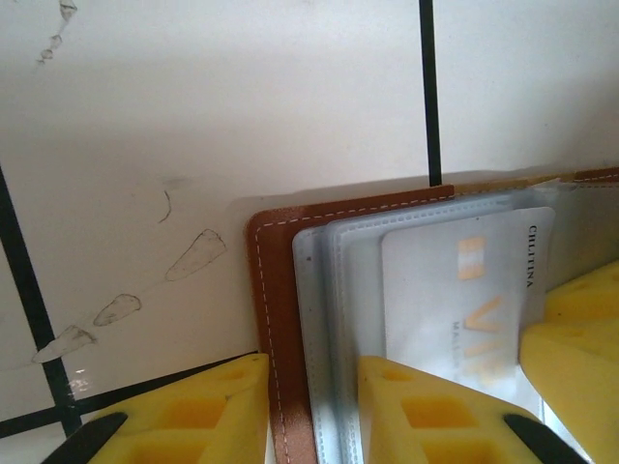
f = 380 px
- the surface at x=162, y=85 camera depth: 80 mm
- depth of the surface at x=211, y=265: 90 mm
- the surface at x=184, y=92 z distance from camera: 81 mm
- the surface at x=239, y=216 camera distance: 90 mm
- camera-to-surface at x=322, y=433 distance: 98 mm
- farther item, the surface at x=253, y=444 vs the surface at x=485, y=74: The surface at x=485, y=74
